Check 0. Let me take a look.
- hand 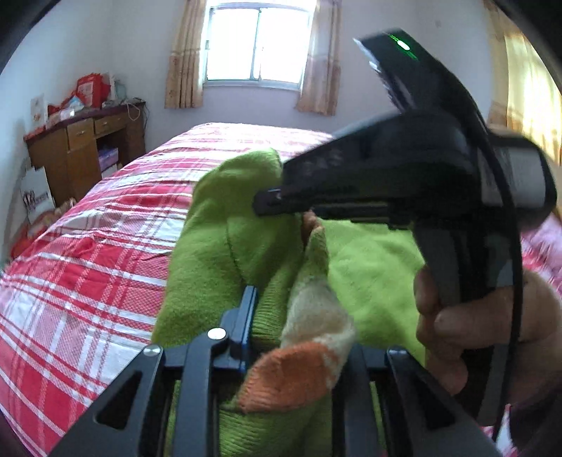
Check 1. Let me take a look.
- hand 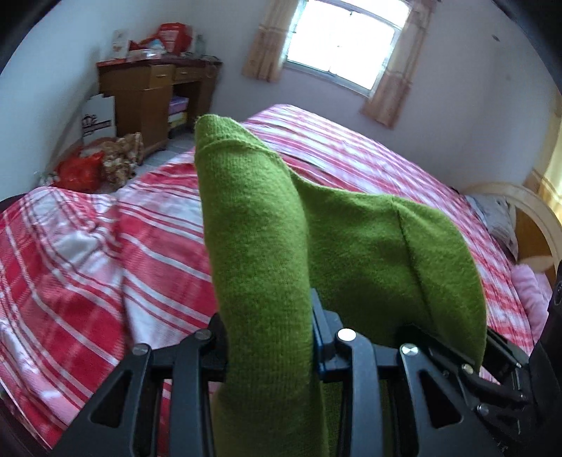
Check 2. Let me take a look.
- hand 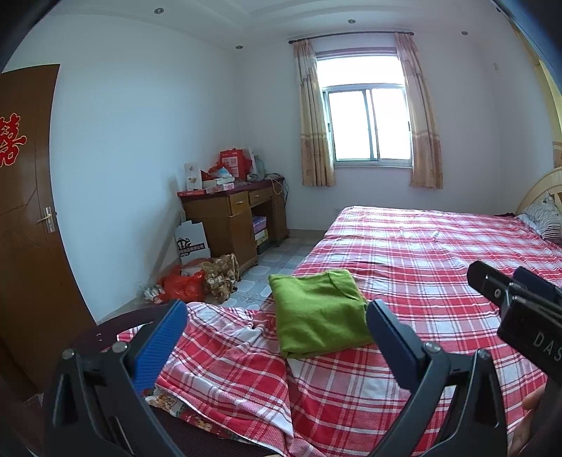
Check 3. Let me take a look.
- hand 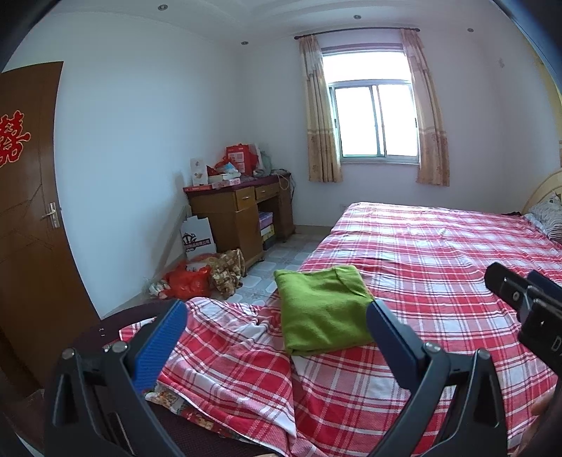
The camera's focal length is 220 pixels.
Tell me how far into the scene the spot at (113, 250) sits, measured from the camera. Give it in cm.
127.8
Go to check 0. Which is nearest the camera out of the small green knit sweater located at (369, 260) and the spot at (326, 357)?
spot at (326, 357)
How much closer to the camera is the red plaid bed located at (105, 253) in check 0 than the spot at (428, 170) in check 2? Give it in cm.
154.4
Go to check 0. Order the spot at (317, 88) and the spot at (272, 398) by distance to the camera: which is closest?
spot at (272, 398)
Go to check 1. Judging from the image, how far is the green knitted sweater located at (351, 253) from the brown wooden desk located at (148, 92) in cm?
155.3
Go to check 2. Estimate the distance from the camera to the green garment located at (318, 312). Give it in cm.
44.6
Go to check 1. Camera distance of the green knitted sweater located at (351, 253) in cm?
14.3
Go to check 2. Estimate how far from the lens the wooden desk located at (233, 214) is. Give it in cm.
172.9
